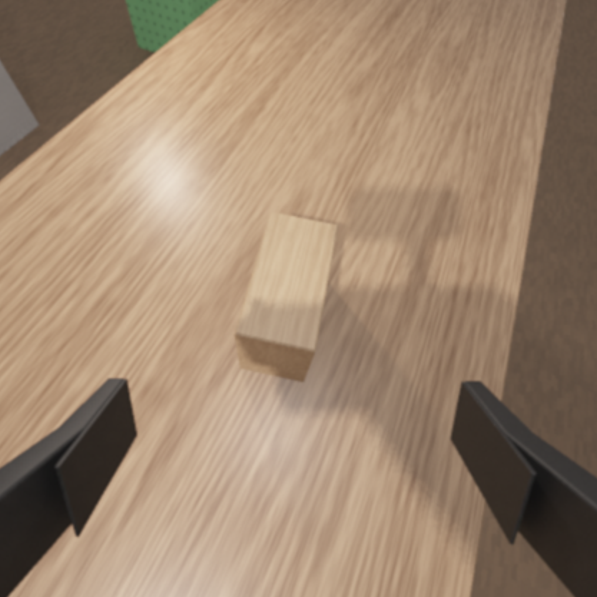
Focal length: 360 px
the spot at pixel column 398, row 467 position wrt fingertips (cm) = right: 8.6, down: 15.9, forward: 13.5
the block sideways distance from gripper (cm) = left: 0.5
fingertip offset to the spot at pixel column 136, row 221 (cm) = left: 17.1, up: 1.2, forward: 30.1
forward reach from the fingertips to the block (cm) = 15.6
